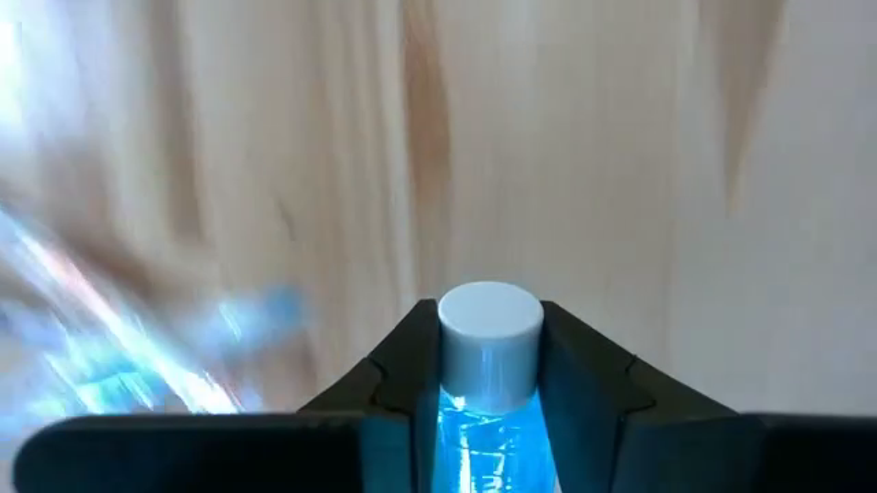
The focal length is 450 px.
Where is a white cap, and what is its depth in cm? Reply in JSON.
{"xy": [491, 315], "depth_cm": 9.2}
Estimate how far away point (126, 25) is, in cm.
17.7
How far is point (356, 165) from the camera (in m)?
0.167
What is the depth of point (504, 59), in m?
0.150
